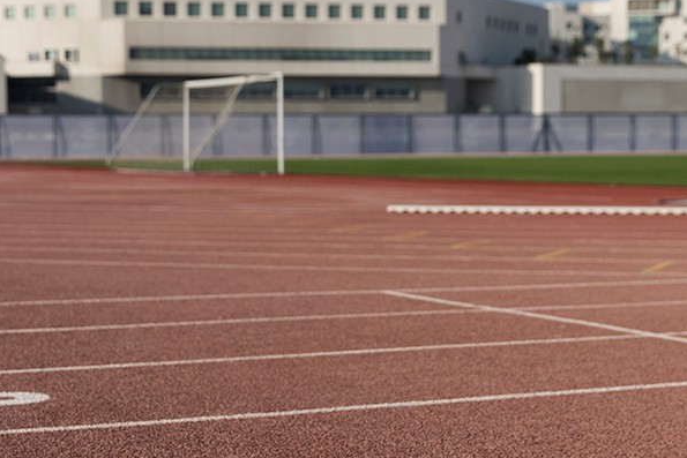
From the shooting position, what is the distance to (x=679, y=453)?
7313mm

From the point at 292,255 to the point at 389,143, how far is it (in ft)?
173

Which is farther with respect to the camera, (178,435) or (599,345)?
(599,345)

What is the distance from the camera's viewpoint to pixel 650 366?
995cm

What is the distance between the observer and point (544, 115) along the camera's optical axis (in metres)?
72.9

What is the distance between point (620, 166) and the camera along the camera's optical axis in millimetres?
55374

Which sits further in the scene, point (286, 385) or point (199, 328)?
point (199, 328)

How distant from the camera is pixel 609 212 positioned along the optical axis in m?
27.1

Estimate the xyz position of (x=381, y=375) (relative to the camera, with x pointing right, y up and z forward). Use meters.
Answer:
(0.24, -0.92, 9.79)

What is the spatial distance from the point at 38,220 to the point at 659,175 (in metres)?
24.8

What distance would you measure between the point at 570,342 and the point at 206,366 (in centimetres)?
269

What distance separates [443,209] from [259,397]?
19349 mm

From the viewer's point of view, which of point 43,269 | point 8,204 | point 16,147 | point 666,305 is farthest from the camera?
point 16,147

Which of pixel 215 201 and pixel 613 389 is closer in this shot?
pixel 613 389

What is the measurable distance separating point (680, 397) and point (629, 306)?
14.8 feet

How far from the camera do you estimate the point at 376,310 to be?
1319 centimetres

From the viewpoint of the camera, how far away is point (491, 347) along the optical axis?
1090 cm

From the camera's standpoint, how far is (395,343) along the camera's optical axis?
36.8ft

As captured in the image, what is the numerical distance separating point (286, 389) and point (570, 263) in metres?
8.78

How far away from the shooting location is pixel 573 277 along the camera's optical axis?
16.0m

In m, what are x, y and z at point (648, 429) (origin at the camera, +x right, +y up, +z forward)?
(1.56, -1.03, 7.89)

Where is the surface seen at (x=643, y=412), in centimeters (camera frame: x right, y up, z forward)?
(163, -100, 837)

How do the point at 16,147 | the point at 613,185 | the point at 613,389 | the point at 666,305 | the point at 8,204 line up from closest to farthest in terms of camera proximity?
the point at 613,389, the point at 666,305, the point at 8,204, the point at 613,185, the point at 16,147
